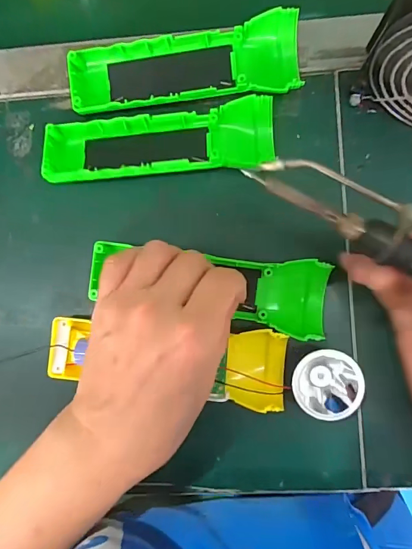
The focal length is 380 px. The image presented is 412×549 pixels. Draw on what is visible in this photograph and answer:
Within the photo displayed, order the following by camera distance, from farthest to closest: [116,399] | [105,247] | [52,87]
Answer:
[52,87] → [105,247] → [116,399]

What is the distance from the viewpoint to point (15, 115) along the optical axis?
0.939 ft

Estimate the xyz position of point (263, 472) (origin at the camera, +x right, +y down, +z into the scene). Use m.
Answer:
(0.042, 0.145, 0.276)

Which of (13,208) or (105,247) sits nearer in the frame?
(105,247)

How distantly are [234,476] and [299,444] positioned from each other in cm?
5.3

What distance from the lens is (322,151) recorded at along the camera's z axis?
27.1 cm

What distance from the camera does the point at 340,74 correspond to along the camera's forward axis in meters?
0.272

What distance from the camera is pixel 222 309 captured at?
0.200 meters

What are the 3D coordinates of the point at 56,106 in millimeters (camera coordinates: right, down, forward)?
(-114, -127, 283)

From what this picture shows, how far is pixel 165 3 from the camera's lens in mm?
328

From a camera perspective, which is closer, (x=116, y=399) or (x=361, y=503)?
(x=116, y=399)

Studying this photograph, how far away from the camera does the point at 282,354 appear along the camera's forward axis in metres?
0.265

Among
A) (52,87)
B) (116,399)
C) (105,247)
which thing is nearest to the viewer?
(116,399)

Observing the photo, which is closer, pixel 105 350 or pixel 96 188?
pixel 105 350

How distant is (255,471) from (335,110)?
0.270 meters

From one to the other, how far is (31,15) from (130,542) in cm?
41.2

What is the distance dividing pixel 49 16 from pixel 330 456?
43.4 cm

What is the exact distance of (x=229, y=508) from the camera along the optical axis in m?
0.235

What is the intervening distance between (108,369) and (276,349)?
124 millimetres

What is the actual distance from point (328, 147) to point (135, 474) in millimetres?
244

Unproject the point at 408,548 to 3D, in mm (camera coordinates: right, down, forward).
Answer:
(166, 224, 310)

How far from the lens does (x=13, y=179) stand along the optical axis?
285mm

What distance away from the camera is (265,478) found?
275 millimetres
